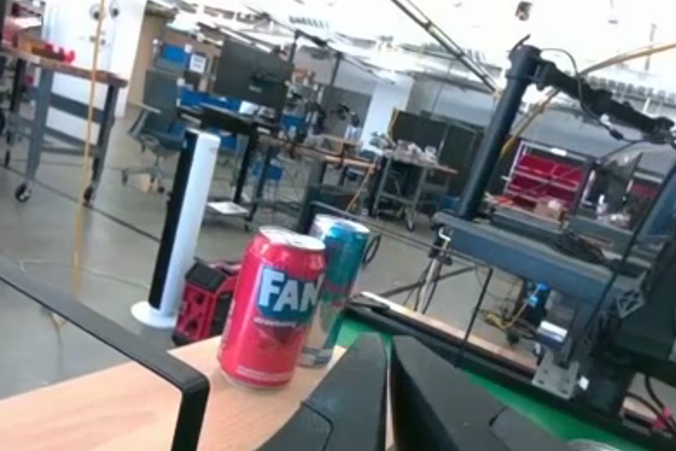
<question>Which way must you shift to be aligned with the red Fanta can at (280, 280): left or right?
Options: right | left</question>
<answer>left</answer>
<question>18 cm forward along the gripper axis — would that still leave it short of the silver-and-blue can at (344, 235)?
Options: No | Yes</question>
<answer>Yes</answer>
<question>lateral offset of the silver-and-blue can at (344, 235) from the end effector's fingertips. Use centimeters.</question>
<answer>Left by 0.5 cm</answer>
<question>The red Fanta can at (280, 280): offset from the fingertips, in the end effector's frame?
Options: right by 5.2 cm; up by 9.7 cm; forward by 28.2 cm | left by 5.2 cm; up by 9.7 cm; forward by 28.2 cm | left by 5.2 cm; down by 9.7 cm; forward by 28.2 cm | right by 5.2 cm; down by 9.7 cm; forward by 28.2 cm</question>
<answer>left by 5.2 cm; down by 9.7 cm; forward by 28.2 cm</answer>
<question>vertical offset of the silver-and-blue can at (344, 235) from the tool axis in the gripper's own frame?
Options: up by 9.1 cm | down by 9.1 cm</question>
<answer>down by 9.1 cm</answer>
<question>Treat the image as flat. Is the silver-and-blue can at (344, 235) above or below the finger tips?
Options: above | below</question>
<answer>above</answer>
